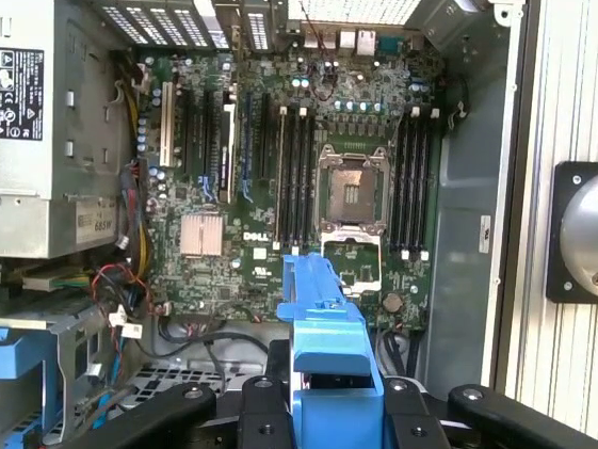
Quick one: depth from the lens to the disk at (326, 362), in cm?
11.0 centimetres
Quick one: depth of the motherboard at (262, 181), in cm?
45.3 centimetres
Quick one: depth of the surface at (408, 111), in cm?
44.9 centimetres
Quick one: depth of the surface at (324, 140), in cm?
45.1 centimetres
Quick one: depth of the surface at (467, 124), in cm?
40.6 centimetres
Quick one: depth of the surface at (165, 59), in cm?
44.3 centimetres
